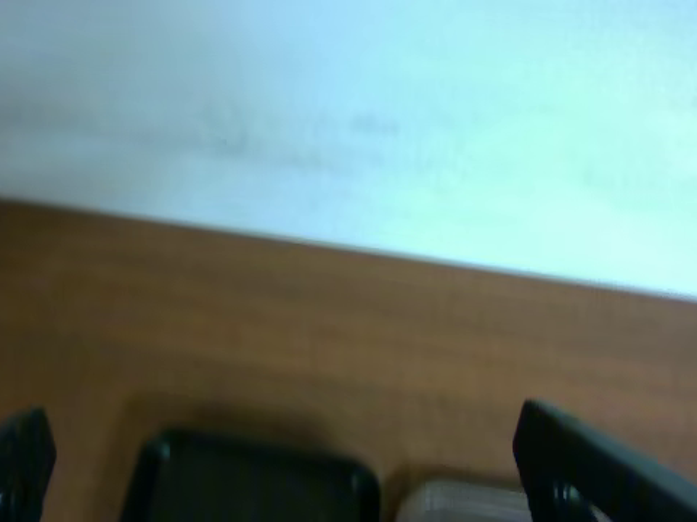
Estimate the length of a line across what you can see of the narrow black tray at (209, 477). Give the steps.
True size ≈ 18.8 cm
Edge pixels: (134, 475), (373, 475)
Apparent size = 373 - 134 = 239 px
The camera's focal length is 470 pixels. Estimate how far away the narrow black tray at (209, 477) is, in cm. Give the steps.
Depth = focal length × true size / apparent size = 470 × 18.8 / 239 = 37.0 cm
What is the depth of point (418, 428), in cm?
41.3
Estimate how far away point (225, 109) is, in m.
0.39
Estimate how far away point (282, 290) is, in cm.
49.0
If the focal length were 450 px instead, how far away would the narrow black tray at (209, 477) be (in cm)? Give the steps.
Depth = focal length × true size / apparent size = 450 × 18.8 / 239 = 35.4 cm
